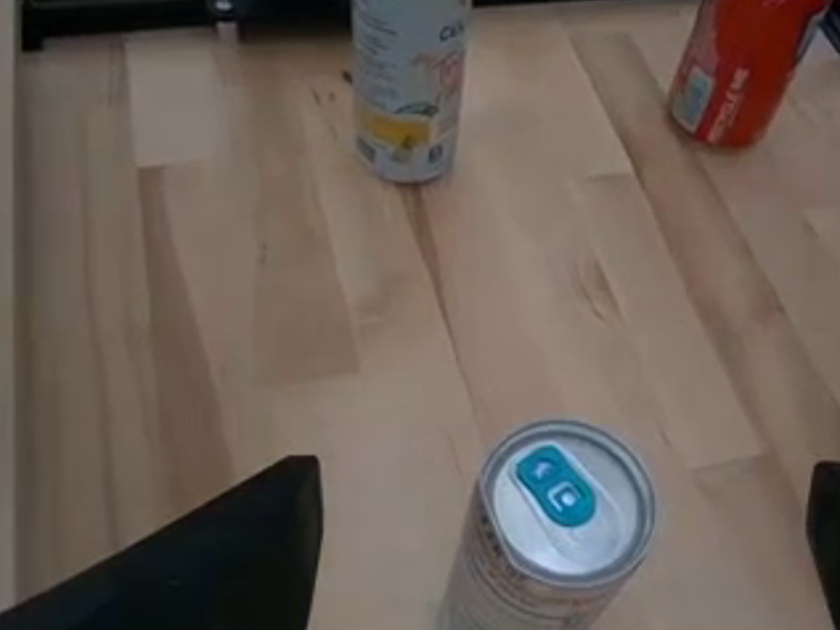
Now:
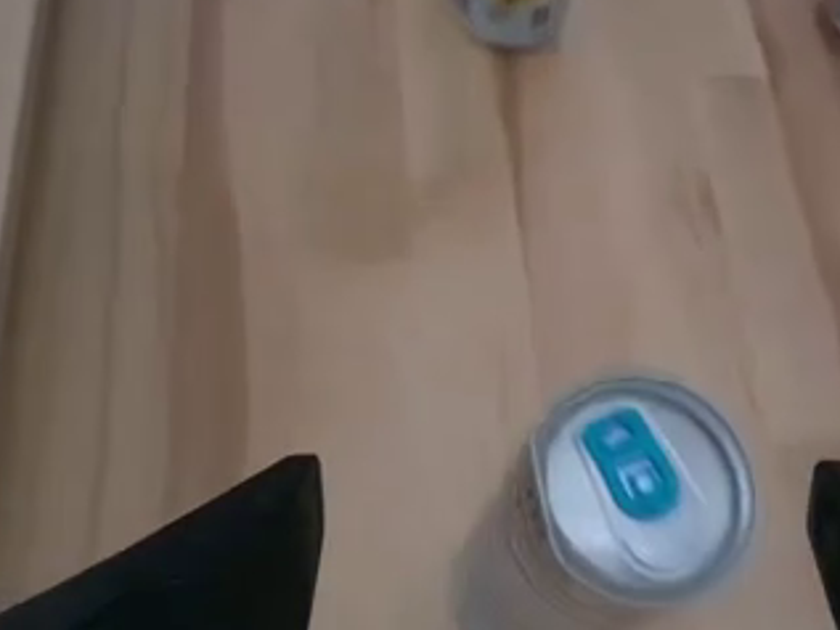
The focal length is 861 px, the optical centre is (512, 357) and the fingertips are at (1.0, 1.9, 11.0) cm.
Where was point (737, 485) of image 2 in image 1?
[639, 488]
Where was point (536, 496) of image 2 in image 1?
[489, 522]
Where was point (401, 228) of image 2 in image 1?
[347, 346]
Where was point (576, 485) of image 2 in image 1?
[517, 509]
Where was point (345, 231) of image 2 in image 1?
[300, 356]
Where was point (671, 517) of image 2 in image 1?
[593, 520]
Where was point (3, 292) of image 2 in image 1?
[24, 451]
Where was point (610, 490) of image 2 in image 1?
[543, 508]
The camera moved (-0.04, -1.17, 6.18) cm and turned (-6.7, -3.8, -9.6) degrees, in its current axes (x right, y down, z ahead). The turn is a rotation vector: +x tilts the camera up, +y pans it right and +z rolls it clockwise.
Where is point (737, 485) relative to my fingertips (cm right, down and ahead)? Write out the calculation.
Same point in image 1: (639, 488)
Lens distortion: small
Corrected for the turn = (639, 488) rotated by (6.7, 3.8, 9.6) degrees = (681, 412)
Parallax in y = 412 - 485 = -73 px
Pixels from centre = 412 - 357 = 55 px
Depth = (focal length * move down - pixels from centre * move ahead) / parallax = (861 * (-1.17) - 55 * 6.18) / (-73) = (-1007.37 - 339.9) / (-73) = -1347.27 / (-73) = 18.5 cm
Right of the camera = (x - centre x) * depth / focal length = (737 - 512) * 18.5 / 861 = 4.8 cm
Down from the camera = (y - centre y) * depth / focal length = (485 - 357) * 18.5 / 861 = 2.8 cm
From the fingertips = (right, down, depth) - fingertips = (4.8, 2.8, 18.5) - (1.0, 1.9, 11.0) = (3.8, 0.9, 7.5) cm
Between the fingers? no
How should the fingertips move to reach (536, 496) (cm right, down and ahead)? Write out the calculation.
Same point in image 1: (489, 522)
Lens distortion: small
Corrected for the turn = (489, 522) rotated by (6.7, 3.8, 9.6) degrees = (527, 419)
Parallax in y = 419 - 496 = -77 px
Pixels from centre = 419 - 357 = 62 px
Depth = (focal length * move down - pixels from centre * move ahead) / parallax = (861 * (-1.17) - 62 * 6.18) / (-77) = (-1007.37 - 383.16) / (-77) = -1390.53 / (-77) = 18.1 cm
Right of the camera = (x - centre x) * depth / focal length = (536 - 512) * 18.1 / 861 = 0.5 cm
Down from the camera = (y - centre y) * depth / focal length = (496 - 357) * 18.1 / 861 = 2.9 cm
From the fingertips = (right, down, depth) - fingertips = (0.5, 2.9, 18.1) - (1.0, 1.9, 11.0) = (-0.5, 1.0, 7.1) cm
Between the fingers? no
